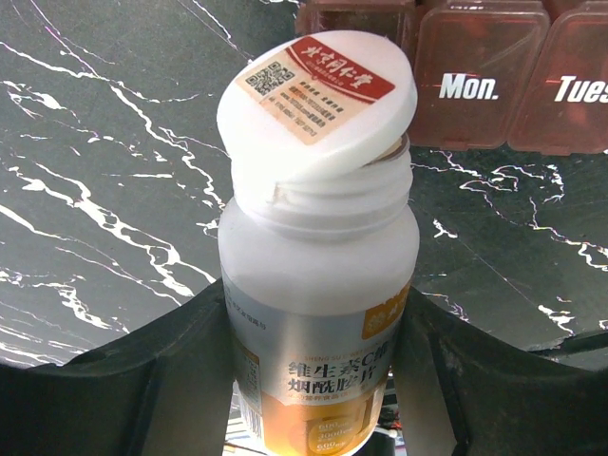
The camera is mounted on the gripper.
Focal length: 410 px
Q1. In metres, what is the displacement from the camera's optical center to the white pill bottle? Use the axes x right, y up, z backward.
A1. (0.000, 0.000, -0.080)

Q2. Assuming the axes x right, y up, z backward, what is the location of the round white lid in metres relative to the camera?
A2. (-0.004, 0.029, -0.080)

